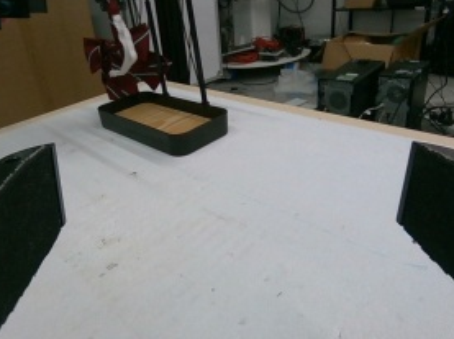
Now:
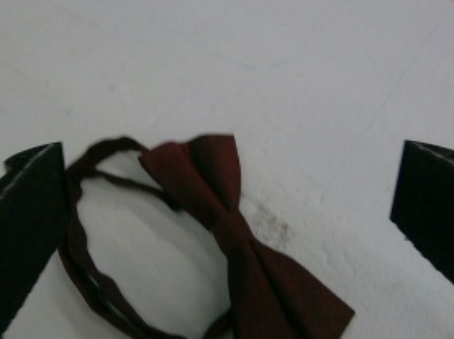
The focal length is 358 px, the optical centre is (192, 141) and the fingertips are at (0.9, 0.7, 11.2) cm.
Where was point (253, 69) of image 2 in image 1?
[424, 269]
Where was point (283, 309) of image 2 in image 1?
out of view
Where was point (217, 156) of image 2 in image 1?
out of view
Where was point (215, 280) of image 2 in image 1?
out of view
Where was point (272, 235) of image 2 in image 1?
out of view
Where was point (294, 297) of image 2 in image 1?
out of view
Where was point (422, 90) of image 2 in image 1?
out of view
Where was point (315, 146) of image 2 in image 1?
out of view
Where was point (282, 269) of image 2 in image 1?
out of view
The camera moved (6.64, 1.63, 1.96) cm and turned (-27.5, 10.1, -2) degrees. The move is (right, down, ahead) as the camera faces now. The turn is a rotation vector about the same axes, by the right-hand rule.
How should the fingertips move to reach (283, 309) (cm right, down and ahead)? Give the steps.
In image 1: out of view, so can't triangulate
Depth by eye ≈ 15.0 cm
Right of the camera = (x − centre x) × depth ÷ focal length = (283 − 192) × 15.0 ÷ 358 = 3.8 cm
Down from the camera = (y − centre y) × depth ÷ focal length = (309 − 141) × 15.0 ÷ 358 = 7.0 cm
Offset = (right, down, depth) − fingertips = (3.8, 7.0, 15.0) − (0.9, 0.7, 11.2) = (2.9, 6.3, 3.8) cm
Between the fingers? no
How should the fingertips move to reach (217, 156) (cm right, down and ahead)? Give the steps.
In image 1: out of view, so can't triangulate
Depth by eye ≈ 18.4 cm
Right of the camera = (x − centre x) × depth ÷ focal length = (217 − 192) × 18.4 ÷ 358 = 1.3 cm
Down from the camera = (y − centre y) × depth ÷ focal length = (156 − 141) × 18.4 ÷ 358 = 0.8 cm
Offset = (right, down, depth) − fingertips = (1.3, 0.8, 18.4) − (0.9, 0.7, 11.2) = (0.4, 0.1, 7.2) cm
Between the fingers? no
